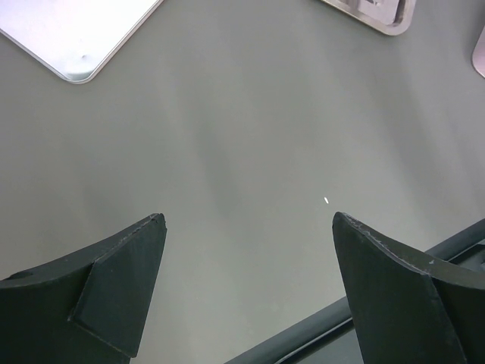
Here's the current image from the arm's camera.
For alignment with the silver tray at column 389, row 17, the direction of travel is right.
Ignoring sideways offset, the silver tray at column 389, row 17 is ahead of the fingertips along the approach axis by 0.350 meters.
